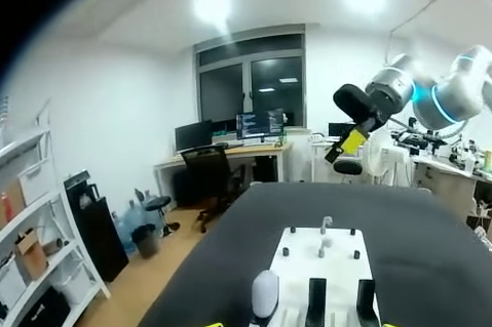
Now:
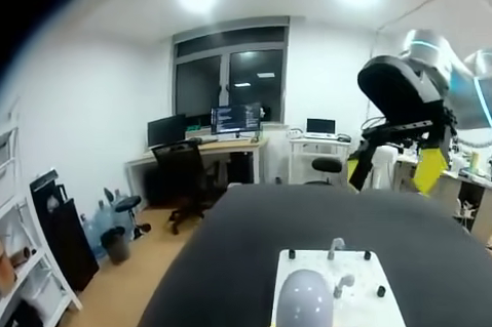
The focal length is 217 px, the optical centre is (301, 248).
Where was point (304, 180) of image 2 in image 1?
[326, 182]
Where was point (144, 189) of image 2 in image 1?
[173, 190]
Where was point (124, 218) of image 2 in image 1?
[154, 217]
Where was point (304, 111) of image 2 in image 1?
[325, 115]
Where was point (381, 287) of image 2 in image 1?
[356, 251]
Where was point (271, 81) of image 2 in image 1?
[294, 86]
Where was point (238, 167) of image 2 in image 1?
[264, 170]
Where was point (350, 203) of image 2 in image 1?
[353, 194]
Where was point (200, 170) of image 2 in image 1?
[227, 173]
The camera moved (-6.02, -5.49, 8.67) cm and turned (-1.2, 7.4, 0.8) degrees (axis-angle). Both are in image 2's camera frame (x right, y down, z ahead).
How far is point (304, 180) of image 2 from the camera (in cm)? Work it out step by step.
Same point in image 1: (326, 182)
Lens distortion: small
Corrected for the turn = (326, 182) rotated by (1.2, -7.4, -0.8) degrees = (297, 177)
Parallax in x = 297 - 304 = -7 px, too small to triangulate
Depth by eye: about 238.6 cm
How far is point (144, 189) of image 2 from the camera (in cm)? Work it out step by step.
Same point in image 1: (173, 190)
Lens distortion: too large to triangulate
Depth by eye: about 220.6 cm
